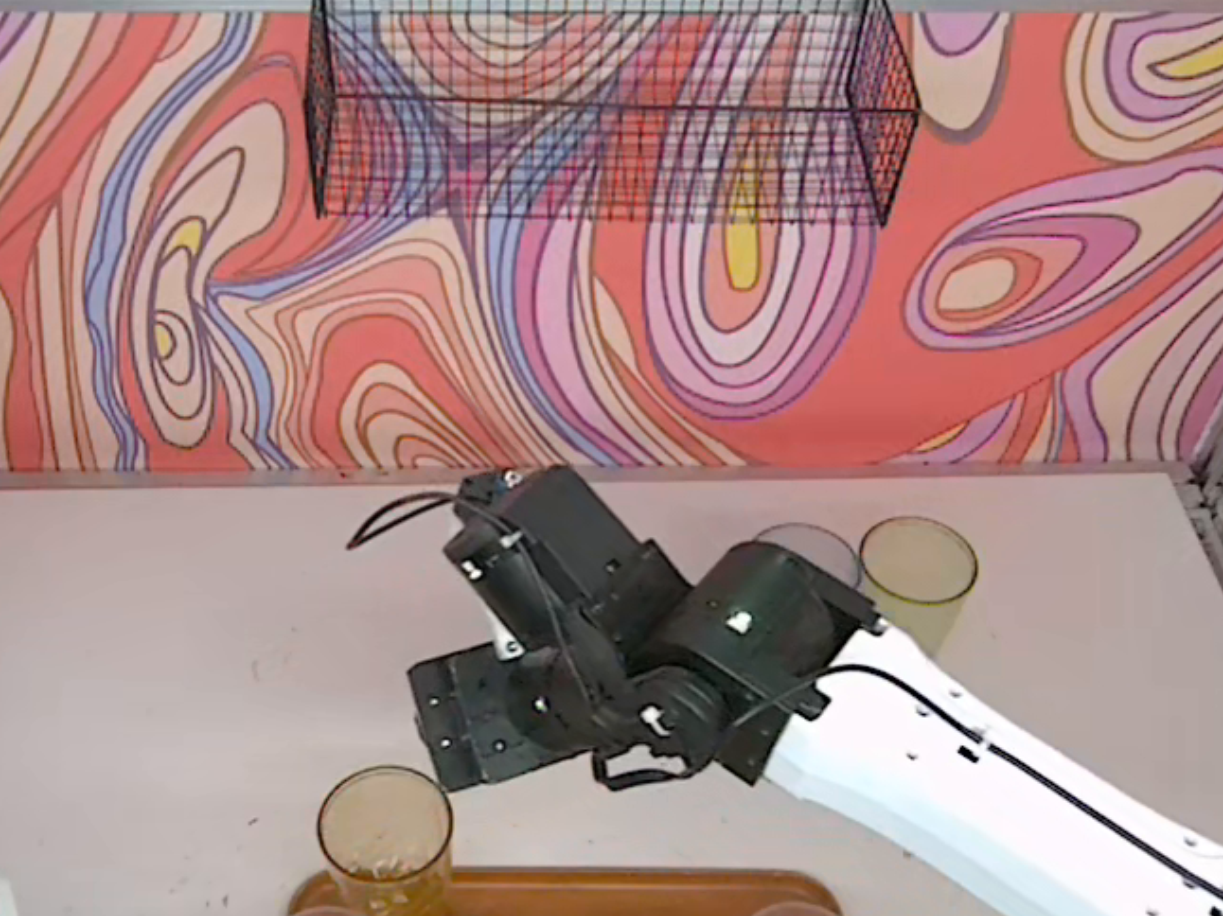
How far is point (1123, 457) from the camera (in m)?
1.28
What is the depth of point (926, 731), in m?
0.50
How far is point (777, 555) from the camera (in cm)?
54.4
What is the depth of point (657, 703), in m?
0.52
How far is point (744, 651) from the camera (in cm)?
51.5
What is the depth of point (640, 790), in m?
0.61
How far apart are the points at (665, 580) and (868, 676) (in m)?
0.12
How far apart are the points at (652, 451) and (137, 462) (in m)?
0.47
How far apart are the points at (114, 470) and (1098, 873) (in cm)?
98.5
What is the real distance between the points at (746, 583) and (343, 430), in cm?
75.5
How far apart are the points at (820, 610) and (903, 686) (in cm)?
5.2
